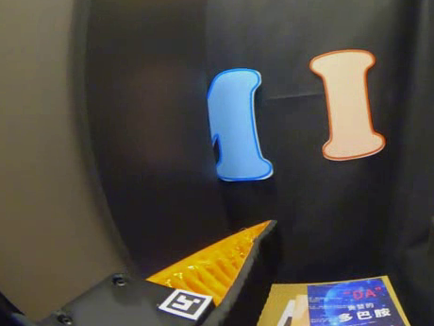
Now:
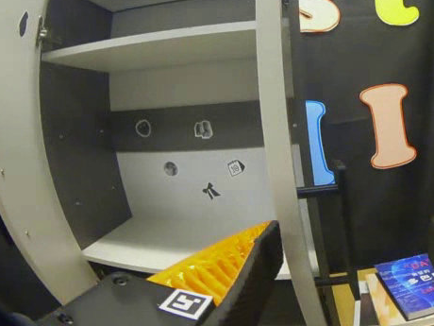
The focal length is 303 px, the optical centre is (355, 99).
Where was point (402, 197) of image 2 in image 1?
[366, 197]
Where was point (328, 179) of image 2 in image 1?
[263, 170]
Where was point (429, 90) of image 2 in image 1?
[409, 61]
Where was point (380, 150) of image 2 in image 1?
[335, 136]
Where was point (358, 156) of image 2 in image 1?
[305, 142]
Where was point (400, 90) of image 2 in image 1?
[365, 58]
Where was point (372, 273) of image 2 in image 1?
[304, 294]
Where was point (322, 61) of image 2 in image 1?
[264, 22]
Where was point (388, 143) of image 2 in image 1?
[346, 126]
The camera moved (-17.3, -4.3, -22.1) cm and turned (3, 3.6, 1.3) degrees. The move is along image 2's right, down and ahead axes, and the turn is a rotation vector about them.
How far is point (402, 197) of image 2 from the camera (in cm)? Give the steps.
In image 1: (366, 197)
Lens distortion: too large to triangulate
Depth ≈ 97.2 cm
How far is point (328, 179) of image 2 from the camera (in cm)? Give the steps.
In image 1: (263, 170)
Lens distortion: too large to triangulate
Depth ≈ 86.9 cm
